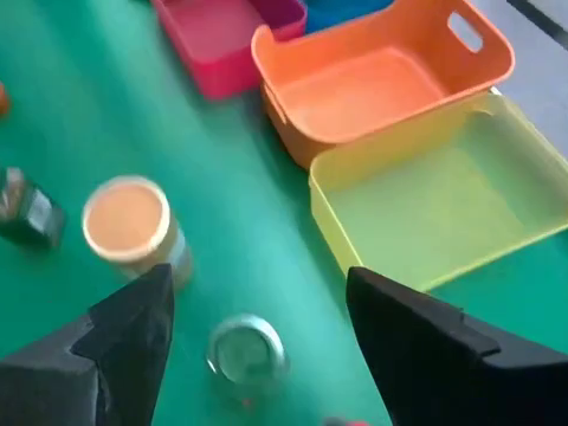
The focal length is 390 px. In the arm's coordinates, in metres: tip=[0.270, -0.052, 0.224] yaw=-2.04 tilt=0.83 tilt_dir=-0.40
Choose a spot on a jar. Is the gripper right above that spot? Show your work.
Jar: at (246, 348)
Going straight down, the gripper lands at: (261, 345)
Offset right in the image ~ -0.008 m
Offset up in the image ~ -0.001 m
Image right, in the arm's axes = (cos(yaw), sin(yaw)) = (cos(-2.04), sin(-2.04)) = (-0.452, -0.892)
Image up, in the arm's axes = (-sin(yaw), cos(yaw)) = (0.892, -0.452)
Move = offset right * image right + offset up * image up = -0.008 * (-0.452, -0.892) + (-0.001) * (0.892, -0.452) = (0.003, 0.008) m
Goal = tip + move = (0.270, -0.052) + (0.003, 0.008) = (0.273, -0.044) m
Distance to move = sqrt(0.003**2 + 0.008**2) = 0.009 m
Lined up (within 0.02 m)? 0.009 < 0.02, so yes
